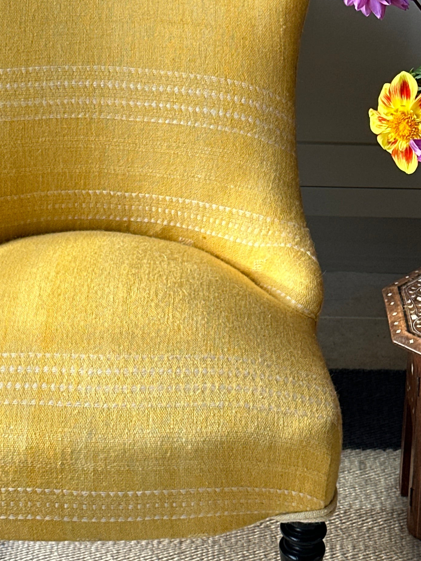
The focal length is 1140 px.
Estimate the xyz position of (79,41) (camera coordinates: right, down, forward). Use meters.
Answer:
(-0.18, -0.33, 1.55)

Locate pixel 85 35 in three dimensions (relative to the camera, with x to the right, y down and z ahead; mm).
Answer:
(-174, -339, 1554)

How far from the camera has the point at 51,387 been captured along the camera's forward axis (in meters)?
1.31

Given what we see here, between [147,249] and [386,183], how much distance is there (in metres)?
0.72

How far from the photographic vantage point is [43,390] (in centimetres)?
131

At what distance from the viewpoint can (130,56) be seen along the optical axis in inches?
61.2

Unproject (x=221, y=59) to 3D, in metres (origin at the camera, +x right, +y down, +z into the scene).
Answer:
(0.01, -0.30, 1.53)

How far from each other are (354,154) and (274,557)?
2.52ft

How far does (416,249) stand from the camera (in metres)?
2.27

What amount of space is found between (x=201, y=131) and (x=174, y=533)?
532mm

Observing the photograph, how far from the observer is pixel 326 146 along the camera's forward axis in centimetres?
206

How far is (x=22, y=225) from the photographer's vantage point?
1.60 metres

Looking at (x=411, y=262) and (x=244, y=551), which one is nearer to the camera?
(x=244, y=551)

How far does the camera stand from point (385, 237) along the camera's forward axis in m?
2.27

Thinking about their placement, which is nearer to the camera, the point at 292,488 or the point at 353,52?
the point at 292,488

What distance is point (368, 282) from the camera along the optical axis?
2.27 meters

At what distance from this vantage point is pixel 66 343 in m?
1.35

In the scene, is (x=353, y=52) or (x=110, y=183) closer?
(x=110, y=183)

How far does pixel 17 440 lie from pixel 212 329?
265 millimetres

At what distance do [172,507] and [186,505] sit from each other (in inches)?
0.7

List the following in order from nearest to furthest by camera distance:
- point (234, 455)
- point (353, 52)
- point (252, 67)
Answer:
point (234, 455), point (252, 67), point (353, 52)

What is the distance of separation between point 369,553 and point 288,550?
258 millimetres

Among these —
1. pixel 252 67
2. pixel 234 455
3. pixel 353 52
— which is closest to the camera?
pixel 234 455
